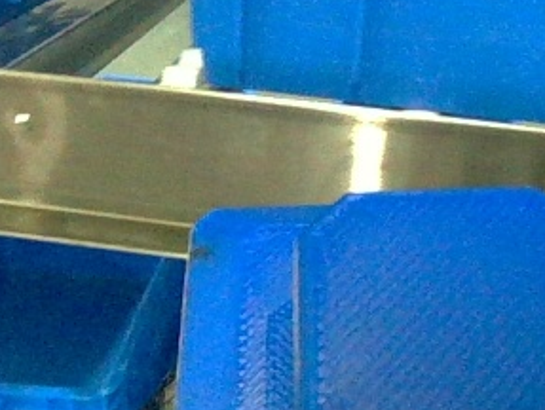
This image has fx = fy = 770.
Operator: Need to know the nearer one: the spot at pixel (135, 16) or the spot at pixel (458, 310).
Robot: the spot at pixel (458, 310)
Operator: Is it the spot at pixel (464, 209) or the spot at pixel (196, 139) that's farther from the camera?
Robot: the spot at pixel (196, 139)
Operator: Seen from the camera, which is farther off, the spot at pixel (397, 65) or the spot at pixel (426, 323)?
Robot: the spot at pixel (397, 65)
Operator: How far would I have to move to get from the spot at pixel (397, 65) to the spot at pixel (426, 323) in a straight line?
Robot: roughly 349 mm
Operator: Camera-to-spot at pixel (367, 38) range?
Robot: roughly 396 mm
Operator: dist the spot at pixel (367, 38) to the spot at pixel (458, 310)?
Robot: roughly 346 mm
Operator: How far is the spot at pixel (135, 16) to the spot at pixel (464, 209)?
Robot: roughly 520 mm
